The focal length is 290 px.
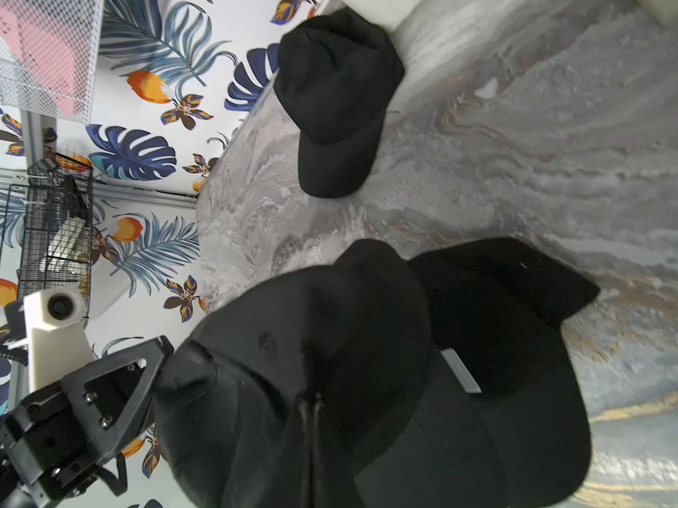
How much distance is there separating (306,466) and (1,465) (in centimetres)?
32.1

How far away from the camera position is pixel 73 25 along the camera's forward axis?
12.71 inches

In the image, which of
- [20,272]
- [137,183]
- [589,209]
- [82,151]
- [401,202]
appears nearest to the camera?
[589,209]

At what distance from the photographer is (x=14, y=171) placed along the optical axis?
23.71 inches

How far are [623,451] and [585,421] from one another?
0.081ft

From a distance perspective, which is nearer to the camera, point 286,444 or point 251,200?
point 286,444

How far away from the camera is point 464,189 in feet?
1.06

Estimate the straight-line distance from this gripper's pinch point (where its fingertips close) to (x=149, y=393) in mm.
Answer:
195

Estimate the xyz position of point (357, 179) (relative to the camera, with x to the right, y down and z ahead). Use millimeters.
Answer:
(25, -103, 423)

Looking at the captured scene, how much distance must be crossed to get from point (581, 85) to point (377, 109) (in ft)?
0.66

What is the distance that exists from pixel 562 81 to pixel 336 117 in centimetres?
22.8

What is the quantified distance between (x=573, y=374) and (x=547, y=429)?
48 millimetres

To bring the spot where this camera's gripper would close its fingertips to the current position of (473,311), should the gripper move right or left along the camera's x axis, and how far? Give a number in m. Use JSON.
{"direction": "right", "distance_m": 0.139}

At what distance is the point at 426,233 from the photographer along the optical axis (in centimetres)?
35.2

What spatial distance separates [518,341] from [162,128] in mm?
793

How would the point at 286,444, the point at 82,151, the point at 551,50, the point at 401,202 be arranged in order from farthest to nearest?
the point at 82,151 > the point at 401,202 > the point at 551,50 > the point at 286,444

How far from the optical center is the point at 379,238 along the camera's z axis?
397 millimetres

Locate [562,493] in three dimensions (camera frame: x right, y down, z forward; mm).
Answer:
(179, 181, 253)

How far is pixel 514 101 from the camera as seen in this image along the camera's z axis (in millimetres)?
295

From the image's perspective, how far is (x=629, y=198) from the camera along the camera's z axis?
242mm

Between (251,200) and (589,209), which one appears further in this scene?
(251,200)

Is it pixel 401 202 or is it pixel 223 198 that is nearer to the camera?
pixel 401 202

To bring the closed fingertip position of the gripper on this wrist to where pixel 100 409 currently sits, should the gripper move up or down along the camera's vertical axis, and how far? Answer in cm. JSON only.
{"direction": "down", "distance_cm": 6.5}

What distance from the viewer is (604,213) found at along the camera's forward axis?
0.25 metres

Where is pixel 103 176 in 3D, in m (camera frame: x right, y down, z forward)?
(-0.648, -0.198, 0.718)

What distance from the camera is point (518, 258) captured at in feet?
0.92

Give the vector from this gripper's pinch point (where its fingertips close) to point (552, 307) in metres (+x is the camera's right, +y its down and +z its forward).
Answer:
(0.190, -0.007, 0.168)
